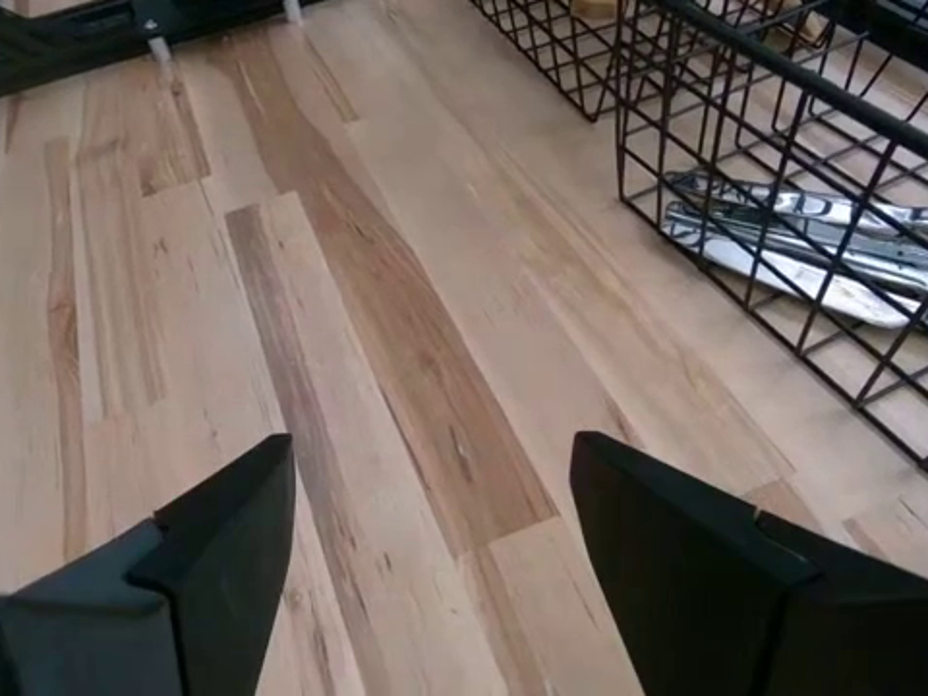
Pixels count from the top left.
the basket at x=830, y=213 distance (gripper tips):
11 inches.
